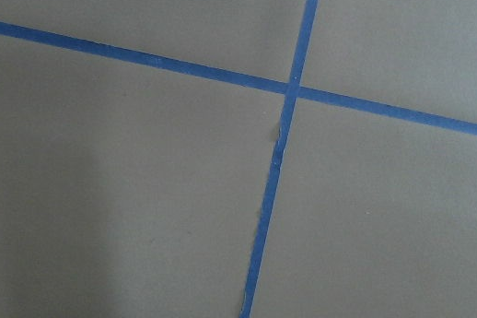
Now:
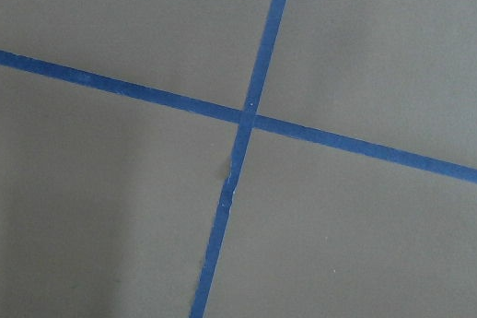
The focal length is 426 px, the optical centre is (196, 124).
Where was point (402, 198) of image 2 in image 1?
[418, 150]
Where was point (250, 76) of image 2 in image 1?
[293, 55]
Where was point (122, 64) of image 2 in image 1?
[188, 48]
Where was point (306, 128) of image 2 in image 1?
[340, 96]
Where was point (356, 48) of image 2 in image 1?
[377, 28]
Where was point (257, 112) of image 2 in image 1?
[300, 84]
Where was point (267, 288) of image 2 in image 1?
[313, 231]
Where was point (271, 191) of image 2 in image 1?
[313, 149]
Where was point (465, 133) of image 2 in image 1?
[465, 94]
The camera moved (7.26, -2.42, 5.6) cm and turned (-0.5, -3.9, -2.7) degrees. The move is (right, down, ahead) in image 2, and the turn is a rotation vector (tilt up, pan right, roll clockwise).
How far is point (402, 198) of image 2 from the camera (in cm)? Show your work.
In image 1: (418, 150)
Lens distortion: small
Corrected for the turn = (418, 150) rotated by (0.5, 3.9, 2.7) degrees = (455, 159)
Disparity in x = 455 - 402 = 53 px
Pixels from centre = 455 - 196 = 259 px
Depth = (focal length * move right - pixels from centre * move ahead) / disparity = (426 * 7.26 - 259 * 5.6) / 53 = (3092.76 - 1450.4) / 53 = 1642.36 / 53 = 31.0 cm
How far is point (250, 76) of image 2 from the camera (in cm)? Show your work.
In image 1: (293, 55)
Lens distortion: small
Corrected for the turn = (293, 55) rotated by (0.5, 3.9, 2.7) degrees = (328, 55)
Disparity in x = 328 - 250 = 78 px
Pixels from centre = 328 - 196 = 132 px
Depth = (focal length * move right - pixels from centre * move ahead) / disparity = (426 * 7.26 - 132 * 5.6) / 78 = (3092.76 - 739.2) / 78 = 2353.56 / 78 = 30.2 cm
